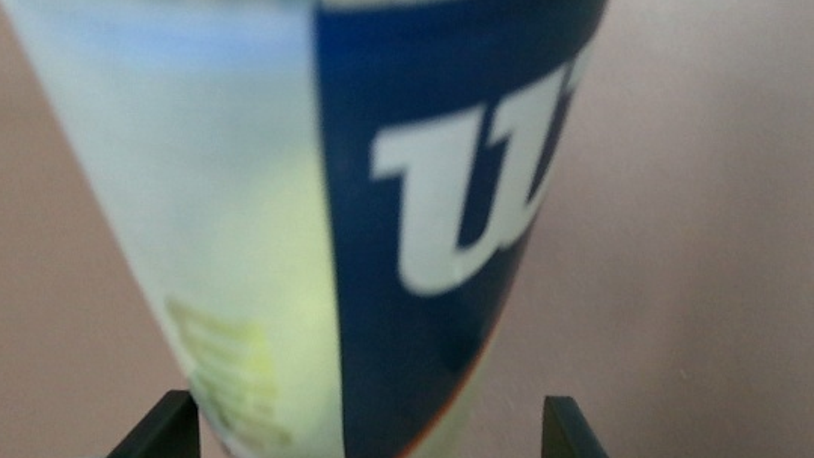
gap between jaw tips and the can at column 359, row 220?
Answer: 9.9 centimeters
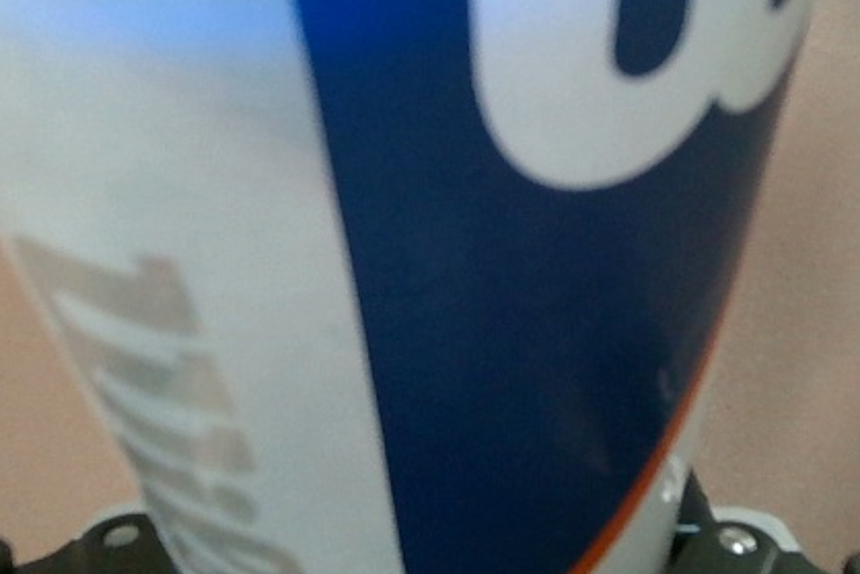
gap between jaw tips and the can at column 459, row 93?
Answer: 12.3 centimeters
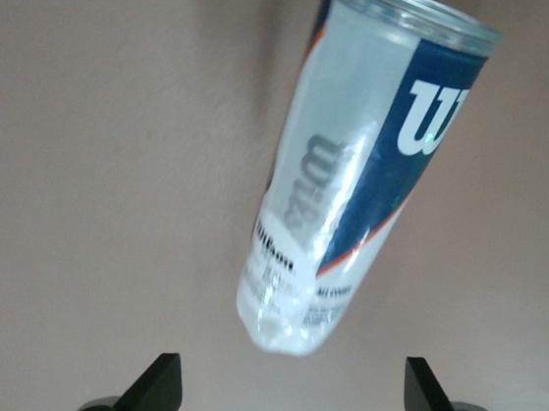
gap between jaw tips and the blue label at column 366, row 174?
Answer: 9.4 centimeters
